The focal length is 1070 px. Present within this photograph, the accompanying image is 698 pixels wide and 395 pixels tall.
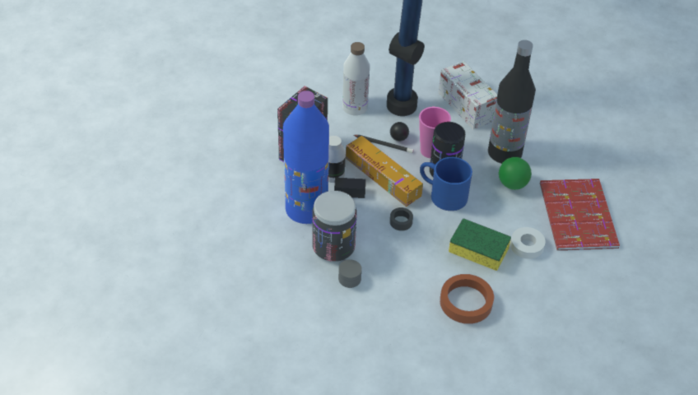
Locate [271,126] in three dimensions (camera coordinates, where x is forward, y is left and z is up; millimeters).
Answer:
(2374, 173, 158)

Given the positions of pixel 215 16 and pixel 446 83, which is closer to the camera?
pixel 446 83

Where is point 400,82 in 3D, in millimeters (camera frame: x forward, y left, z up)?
(2350, -113, 252)

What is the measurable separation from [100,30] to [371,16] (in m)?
0.659

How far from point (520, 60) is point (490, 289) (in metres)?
0.461

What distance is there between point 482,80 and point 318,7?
0.510m

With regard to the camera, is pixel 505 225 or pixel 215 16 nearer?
pixel 505 225

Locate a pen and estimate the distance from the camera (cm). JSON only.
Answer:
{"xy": [386, 144], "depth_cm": 233.5}

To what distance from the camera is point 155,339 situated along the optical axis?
1.983 m

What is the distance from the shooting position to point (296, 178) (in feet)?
6.858

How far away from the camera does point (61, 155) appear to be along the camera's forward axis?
2295mm

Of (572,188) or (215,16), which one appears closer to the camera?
(572,188)

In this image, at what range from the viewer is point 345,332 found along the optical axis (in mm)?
2006

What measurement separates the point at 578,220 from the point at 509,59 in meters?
0.524

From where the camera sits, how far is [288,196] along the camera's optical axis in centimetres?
214.8

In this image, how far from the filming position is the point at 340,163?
2.226 m

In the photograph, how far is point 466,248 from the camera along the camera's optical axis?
211.1 centimetres

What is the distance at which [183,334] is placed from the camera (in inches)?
78.44

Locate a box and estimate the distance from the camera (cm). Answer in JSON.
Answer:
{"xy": [467, 95], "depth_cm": 235.5}
